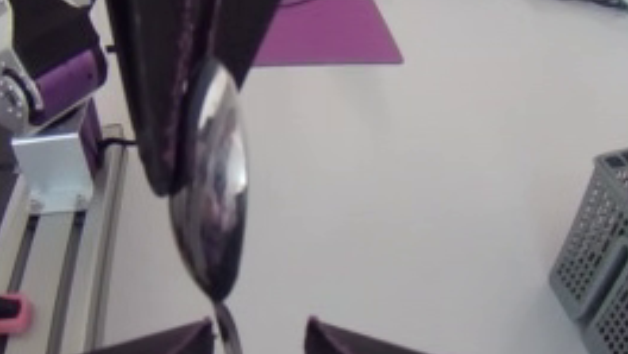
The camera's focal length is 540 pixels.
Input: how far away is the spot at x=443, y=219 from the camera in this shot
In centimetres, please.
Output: 45.4 centimetres
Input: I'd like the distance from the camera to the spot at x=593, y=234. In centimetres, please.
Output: 34.1 centimetres
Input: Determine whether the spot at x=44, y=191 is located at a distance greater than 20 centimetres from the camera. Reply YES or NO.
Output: YES
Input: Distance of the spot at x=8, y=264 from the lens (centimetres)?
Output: 34.8 centimetres
